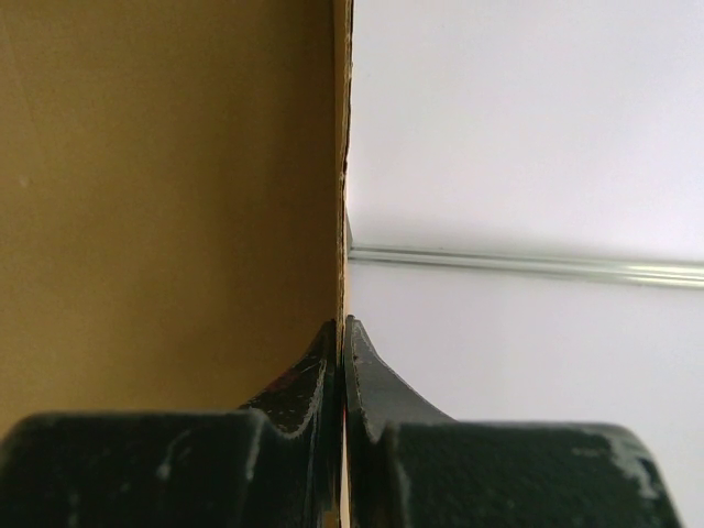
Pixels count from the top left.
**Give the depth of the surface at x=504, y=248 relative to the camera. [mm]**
around 798 mm

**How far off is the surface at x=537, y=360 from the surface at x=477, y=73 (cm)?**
around 43.6 cm

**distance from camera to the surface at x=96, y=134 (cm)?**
around 16.7 cm

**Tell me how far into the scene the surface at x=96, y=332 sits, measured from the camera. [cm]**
around 18.0 cm

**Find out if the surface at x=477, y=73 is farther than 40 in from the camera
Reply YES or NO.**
NO

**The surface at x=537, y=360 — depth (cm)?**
around 67.4 cm

